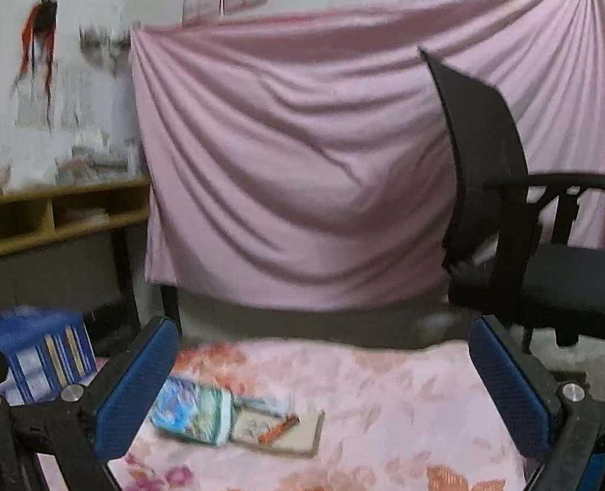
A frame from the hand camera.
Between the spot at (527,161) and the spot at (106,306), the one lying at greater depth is the spot at (106,306).
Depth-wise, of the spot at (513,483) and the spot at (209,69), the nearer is the spot at (513,483).
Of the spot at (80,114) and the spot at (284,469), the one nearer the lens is the spot at (284,469).
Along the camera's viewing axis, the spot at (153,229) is 1.20m out.
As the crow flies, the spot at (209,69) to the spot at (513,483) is 1.29m.
